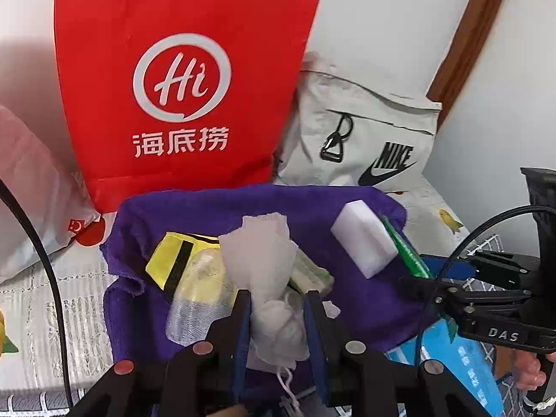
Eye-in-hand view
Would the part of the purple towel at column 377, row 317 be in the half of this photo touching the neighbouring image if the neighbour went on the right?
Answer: Yes
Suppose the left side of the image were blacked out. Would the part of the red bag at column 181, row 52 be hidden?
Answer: Yes
